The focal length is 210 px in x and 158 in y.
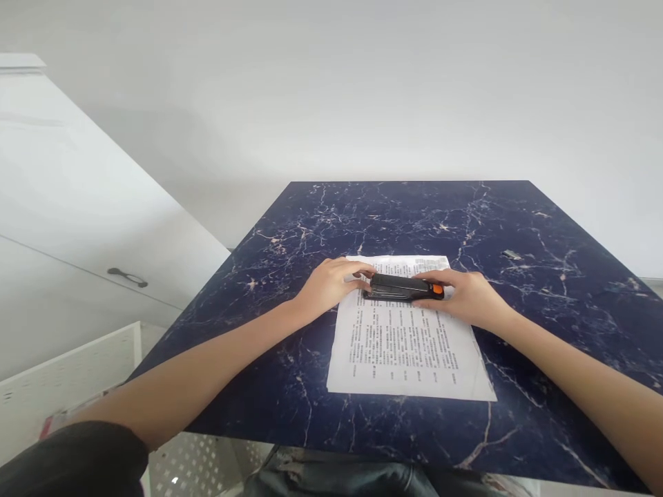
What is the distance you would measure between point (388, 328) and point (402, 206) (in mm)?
430

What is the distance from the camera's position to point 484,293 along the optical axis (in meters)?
0.267

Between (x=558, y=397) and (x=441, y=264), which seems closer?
(x=558, y=397)

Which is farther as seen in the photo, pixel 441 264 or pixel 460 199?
pixel 460 199

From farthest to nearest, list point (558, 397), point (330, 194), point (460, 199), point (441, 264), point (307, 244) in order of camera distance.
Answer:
point (330, 194) → point (460, 199) → point (307, 244) → point (441, 264) → point (558, 397)

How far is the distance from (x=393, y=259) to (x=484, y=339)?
22.4 cm

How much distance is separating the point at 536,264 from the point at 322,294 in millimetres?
422

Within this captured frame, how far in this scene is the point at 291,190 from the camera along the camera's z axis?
74.8 cm

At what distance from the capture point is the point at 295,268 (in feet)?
1.510

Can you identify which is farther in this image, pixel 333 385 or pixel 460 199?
pixel 460 199

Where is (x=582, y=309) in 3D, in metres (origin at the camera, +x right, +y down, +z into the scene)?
(0.409, 0.133, 0.301)

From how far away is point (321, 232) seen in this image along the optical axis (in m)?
0.540

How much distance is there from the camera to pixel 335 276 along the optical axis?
322mm

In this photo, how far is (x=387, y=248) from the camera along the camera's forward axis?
46.6 centimetres

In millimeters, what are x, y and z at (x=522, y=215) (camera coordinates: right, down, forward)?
(489, -113, 493)

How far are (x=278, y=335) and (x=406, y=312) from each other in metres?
0.203

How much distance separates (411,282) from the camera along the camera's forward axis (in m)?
0.319

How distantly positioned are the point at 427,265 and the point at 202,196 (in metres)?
1.754

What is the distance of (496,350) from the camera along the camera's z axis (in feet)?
0.906

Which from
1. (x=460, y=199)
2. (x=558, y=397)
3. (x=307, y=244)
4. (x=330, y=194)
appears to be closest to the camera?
(x=558, y=397)

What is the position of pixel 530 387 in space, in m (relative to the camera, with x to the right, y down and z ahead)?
(0.250, 0.234, 0.239)

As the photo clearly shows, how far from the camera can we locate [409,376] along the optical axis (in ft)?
0.883

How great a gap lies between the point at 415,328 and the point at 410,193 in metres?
0.519
